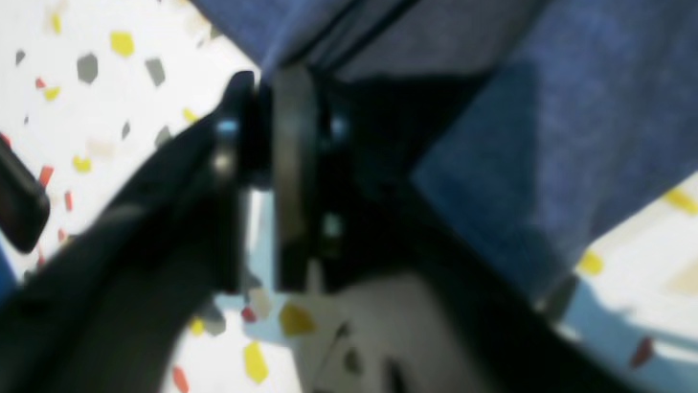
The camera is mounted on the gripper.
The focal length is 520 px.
- pixel x=445, y=46 camera range (centimeters): 13
- pixel x=457, y=284 camera range (centimeters): 7
- pixel x=441, y=284 camera range (centimeters): 7
- pixel x=590, y=137 camera range (centimeters): 12
- pixel x=242, y=305 camera range (centimeters): 18
- pixel x=688, y=270 camera range (centimeters): 12
- pixel x=266, y=24 distance from viewpoint (centimeters): 15
- point-to-point distance pixel x=266, y=24–pixel x=441, y=284 (centimeters): 11
